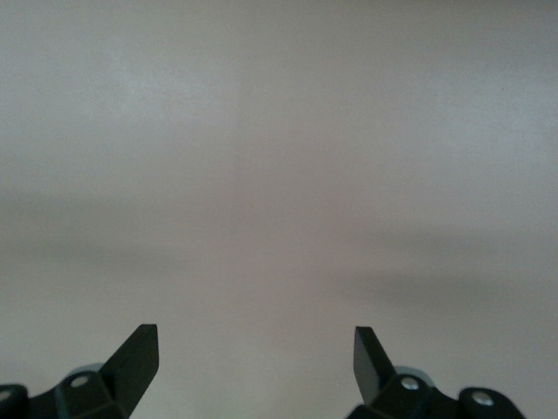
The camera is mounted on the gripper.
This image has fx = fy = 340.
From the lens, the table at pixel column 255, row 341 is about 58.3 cm away.
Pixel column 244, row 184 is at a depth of 53.3 cm.
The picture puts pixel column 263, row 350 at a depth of 58.6 cm.
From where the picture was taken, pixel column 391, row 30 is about 48.1 cm away.
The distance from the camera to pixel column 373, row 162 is 51.7 cm.
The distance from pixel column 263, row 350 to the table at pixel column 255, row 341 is 2.2 cm.
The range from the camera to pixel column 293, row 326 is 57.4 cm.
